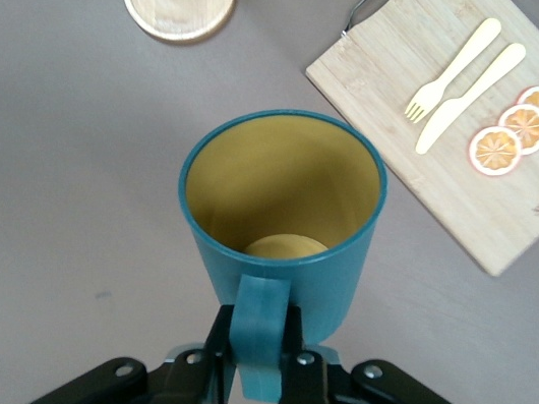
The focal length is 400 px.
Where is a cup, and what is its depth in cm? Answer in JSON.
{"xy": [284, 186], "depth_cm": 20.9}
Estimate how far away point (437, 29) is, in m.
0.463
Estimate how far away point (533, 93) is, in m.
0.457
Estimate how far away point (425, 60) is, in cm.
46.2
